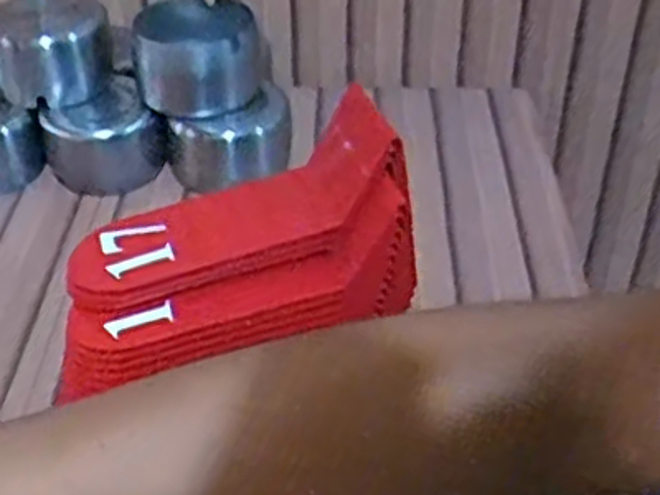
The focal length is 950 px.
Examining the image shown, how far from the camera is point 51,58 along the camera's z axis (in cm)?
61.0

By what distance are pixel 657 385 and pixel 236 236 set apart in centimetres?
20.2

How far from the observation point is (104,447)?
0.325m

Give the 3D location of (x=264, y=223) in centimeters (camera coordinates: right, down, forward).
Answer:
(-3.1, -1.1, 45.0)

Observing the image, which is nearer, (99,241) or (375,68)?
(99,241)

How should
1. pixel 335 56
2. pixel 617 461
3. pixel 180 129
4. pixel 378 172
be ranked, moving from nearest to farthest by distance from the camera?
pixel 617 461 → pixel 378 172 → pixel 180 129 → pixel 335 56

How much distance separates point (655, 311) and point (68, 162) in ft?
1.347

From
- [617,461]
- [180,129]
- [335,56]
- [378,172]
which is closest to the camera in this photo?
[617,461]

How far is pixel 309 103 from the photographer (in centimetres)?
75.3

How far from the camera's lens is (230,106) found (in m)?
0.625

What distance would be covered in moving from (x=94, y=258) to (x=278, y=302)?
93 millimetres

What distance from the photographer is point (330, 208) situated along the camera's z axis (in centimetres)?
44.3

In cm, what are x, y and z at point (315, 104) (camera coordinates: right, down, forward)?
(-1.2, -11.2, 75.5)

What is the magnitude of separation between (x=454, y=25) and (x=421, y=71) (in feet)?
0.139

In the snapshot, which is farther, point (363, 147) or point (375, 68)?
point (375, 68)

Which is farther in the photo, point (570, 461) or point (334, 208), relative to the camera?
point (334, 208)

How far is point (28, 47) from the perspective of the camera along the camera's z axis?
0.600 m

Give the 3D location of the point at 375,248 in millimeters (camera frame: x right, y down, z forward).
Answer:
(20, 0, 435)

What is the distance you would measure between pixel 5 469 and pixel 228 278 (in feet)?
0.485

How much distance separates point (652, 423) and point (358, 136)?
0.612 feet

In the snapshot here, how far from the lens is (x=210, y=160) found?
1.994ft

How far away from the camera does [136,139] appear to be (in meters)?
0.624

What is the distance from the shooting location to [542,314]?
0.356 m
